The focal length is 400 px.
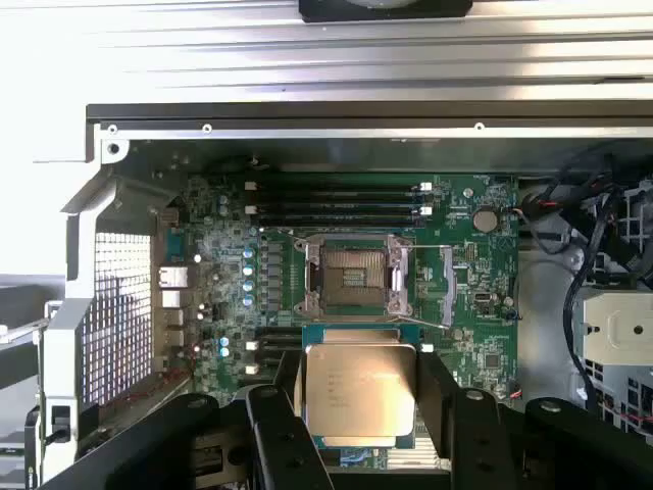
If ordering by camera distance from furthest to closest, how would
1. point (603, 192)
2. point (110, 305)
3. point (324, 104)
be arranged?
1. point (603, 192)
2. point (110, 305)
3. point (324, 104)

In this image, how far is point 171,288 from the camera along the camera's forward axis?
331 millimetres

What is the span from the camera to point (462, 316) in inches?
13.69

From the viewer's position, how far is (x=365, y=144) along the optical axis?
25.9cm

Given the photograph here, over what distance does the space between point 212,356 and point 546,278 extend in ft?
1.006

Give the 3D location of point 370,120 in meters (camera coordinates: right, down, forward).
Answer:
(0.022, -0.064, 0.201)

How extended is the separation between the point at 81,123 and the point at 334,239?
20.5 cm

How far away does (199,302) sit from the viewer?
357 millimetres

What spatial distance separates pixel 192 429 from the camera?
0.092 m

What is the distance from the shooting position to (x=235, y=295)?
35.6cm

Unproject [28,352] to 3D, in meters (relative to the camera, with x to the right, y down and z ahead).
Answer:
(-0.261, 0.090, 0.348)

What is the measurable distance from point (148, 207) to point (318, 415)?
20.9 cm

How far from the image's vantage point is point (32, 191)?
1.265 feet

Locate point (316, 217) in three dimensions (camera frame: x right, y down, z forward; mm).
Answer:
(-8, -28, 350)

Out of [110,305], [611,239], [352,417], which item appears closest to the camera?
[352,417]

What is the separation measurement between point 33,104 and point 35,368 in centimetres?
25.2

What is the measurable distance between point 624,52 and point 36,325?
22.96 inches

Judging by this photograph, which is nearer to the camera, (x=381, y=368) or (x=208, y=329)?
(x=381, y=368)

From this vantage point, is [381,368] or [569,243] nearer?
[381,368]

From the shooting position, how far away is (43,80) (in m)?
0.390

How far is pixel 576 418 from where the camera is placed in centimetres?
9.3

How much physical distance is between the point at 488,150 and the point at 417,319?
0.153m

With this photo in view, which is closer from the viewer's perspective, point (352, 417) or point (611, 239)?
point (352, 417)
